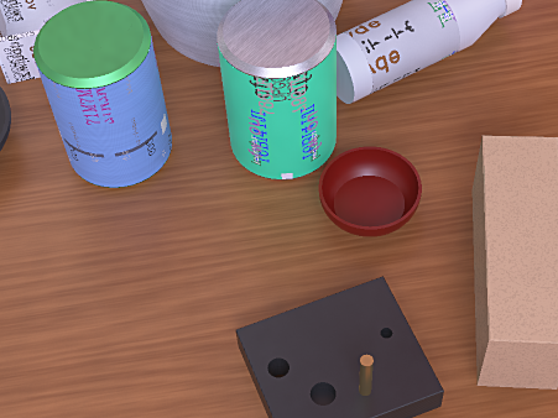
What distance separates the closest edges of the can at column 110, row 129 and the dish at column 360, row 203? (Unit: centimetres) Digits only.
11.1
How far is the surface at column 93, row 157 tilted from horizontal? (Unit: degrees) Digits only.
90
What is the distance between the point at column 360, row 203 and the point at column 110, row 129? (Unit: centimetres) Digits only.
17.2
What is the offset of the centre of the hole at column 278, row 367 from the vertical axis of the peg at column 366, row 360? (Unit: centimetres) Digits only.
5.3
